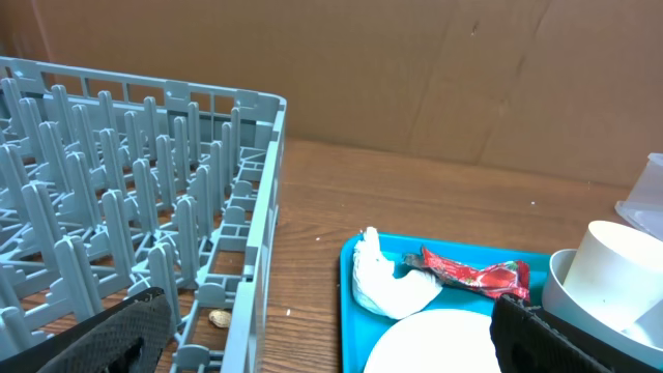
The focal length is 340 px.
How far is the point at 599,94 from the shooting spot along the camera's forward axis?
0.579 m

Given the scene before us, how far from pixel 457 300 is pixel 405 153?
35.1cm

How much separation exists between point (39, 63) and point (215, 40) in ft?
0.759

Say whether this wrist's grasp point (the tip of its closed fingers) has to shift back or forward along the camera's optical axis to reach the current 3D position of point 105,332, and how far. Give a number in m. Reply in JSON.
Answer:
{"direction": "back", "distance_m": 0.026}

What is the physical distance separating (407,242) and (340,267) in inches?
3.67

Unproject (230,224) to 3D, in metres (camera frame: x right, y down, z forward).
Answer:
(-0.107, 0.039, 0.354)

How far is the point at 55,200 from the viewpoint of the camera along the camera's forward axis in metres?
0.334

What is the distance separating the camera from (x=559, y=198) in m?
0.573

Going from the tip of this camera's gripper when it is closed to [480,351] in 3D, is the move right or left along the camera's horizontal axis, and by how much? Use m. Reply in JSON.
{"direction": "right", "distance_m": 0.122}

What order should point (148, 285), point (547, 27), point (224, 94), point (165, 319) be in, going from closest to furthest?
point (165, 319)
point (148, 285)
point (224, 94)
point (547, 27)

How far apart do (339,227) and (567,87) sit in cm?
47.9

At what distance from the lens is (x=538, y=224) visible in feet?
1.604

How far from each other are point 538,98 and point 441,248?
38.0cm

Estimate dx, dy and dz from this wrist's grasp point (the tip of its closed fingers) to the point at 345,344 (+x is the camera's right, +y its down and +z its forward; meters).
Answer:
(0.011, 0.086, 0.160)

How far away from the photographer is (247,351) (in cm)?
15.0

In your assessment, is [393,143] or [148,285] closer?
[148,285]

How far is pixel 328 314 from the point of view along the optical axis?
297 millimetres

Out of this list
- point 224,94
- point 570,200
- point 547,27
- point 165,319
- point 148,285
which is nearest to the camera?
point 165,319

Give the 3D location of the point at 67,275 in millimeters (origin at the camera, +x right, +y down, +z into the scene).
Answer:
(-161, 54, 203)

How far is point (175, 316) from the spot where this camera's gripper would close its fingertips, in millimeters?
188

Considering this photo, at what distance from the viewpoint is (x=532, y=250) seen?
430mm

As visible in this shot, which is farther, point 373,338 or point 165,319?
point 373,338

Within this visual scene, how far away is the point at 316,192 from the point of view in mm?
472

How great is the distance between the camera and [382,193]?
0.497 meters

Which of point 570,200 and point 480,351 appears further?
point 570,200

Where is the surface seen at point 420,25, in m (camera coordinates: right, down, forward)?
(0.135, -0.251, 0.518)

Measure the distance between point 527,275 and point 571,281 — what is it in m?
0.036
